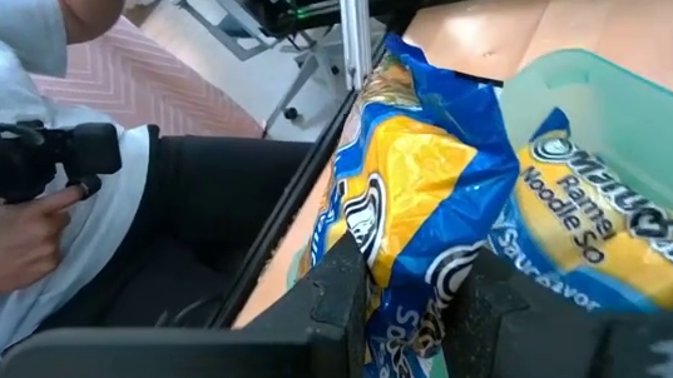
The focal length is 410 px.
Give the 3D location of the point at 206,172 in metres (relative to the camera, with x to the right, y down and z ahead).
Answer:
(-0.225, -0.030, 0.714)

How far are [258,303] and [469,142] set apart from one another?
282 mm

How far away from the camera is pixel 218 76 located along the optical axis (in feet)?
9.671

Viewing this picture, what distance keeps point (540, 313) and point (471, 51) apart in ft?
1.044

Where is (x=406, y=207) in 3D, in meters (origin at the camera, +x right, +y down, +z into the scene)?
(0.014, 0.004, 0.082)

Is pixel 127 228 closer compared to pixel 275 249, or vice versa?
pixel 275 249

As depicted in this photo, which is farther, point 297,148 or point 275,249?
point 297,148

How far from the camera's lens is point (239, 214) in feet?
2.360

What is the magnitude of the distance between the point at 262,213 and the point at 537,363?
2.304ft

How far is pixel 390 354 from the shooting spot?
0.299 feet

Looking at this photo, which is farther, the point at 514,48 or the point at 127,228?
the point at 127,228

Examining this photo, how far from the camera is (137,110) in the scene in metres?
1.679

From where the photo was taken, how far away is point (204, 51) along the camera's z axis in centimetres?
345.7

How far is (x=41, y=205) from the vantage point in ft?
1.433

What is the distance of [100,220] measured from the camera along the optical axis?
0.607 metres

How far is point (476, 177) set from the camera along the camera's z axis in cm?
8.0

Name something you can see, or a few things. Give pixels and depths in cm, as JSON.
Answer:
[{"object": "person", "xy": [29, 208], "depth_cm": 43.1}, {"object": "blue-and-yellow noodle packet", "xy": [416, 167], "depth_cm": 8.4}]

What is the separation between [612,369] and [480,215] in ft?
0.146
